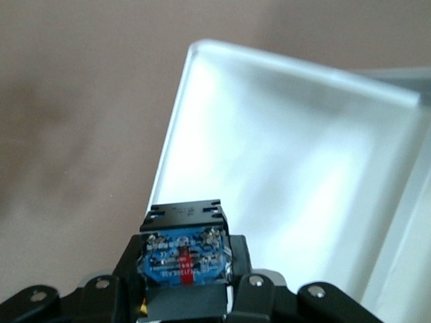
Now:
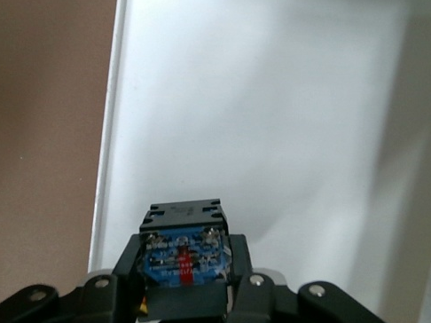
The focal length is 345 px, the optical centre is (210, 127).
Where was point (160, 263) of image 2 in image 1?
moved
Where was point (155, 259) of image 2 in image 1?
moved
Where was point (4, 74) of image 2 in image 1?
[61, 105]
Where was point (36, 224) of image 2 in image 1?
[71, 227]
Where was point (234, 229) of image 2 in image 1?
hidden
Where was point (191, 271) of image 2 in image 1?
moved
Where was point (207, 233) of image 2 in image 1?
moved
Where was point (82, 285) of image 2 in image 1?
on the gripper
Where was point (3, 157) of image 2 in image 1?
[52, 170]
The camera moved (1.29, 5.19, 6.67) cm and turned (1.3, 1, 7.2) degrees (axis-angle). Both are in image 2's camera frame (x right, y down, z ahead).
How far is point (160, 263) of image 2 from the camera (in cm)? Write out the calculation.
In image 1: it moved, so can't triangulate
Depth by eye: about 13.3 cm
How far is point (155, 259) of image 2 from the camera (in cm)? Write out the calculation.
In image 1: it moved, so can't triangulate
Depth by eye: about 13.3 cm
